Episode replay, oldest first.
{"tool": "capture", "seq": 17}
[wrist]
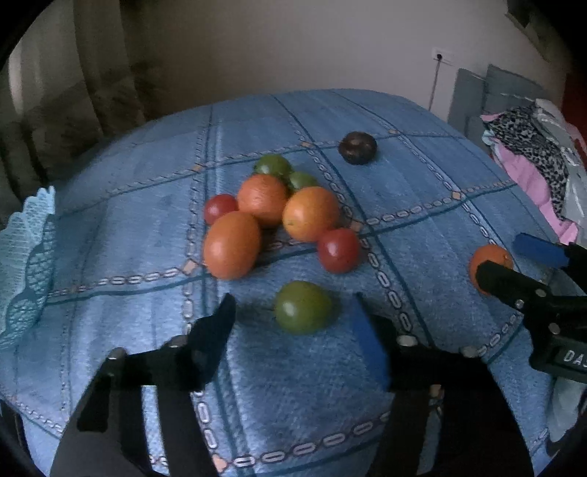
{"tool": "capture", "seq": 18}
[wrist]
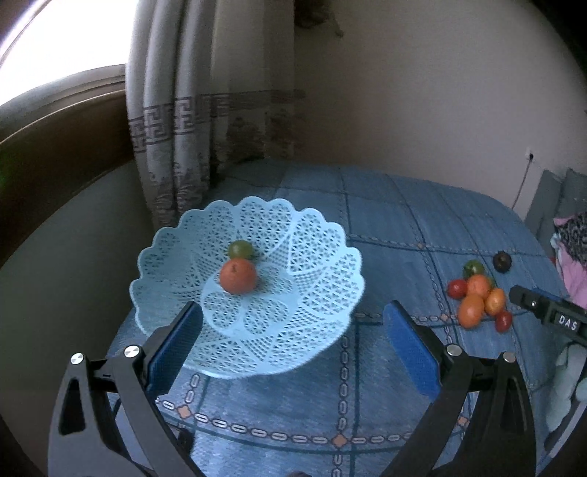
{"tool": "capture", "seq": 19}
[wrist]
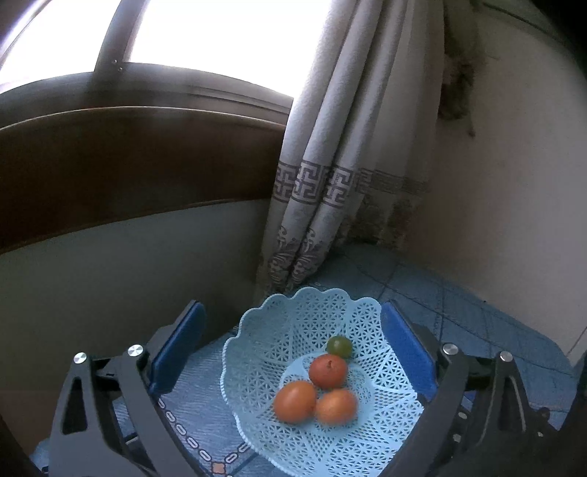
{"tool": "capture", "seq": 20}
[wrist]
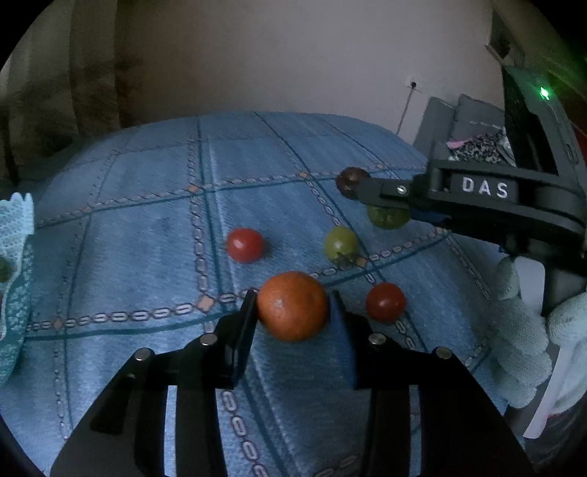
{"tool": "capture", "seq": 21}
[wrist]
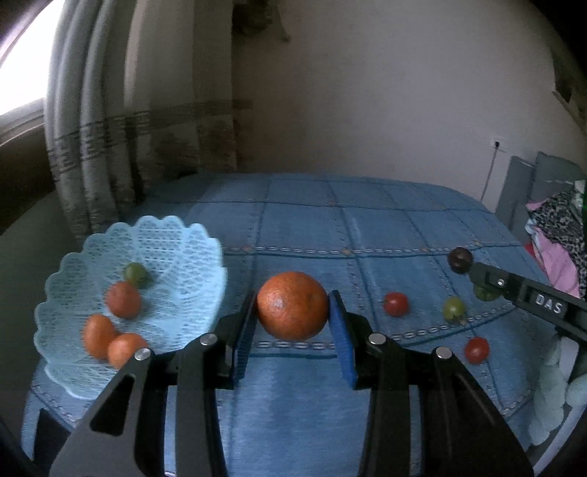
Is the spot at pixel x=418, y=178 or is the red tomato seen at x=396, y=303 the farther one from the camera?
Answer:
spot at pixel x=418, y=178
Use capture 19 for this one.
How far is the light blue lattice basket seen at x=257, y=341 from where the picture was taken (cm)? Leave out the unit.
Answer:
20.6
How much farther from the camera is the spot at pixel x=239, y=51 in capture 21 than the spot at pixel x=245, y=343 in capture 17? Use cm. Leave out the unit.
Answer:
68.5
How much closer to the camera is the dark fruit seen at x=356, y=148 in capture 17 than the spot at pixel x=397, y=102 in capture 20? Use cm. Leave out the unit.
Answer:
91.3
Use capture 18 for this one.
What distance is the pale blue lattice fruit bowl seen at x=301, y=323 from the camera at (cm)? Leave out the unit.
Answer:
20.1
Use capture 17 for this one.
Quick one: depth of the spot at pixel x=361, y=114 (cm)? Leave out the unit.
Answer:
30.6
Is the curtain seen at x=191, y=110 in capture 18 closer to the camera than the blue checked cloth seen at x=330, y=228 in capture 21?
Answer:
yes
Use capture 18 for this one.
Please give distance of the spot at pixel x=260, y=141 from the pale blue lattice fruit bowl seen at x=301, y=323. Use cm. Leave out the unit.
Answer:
53.2
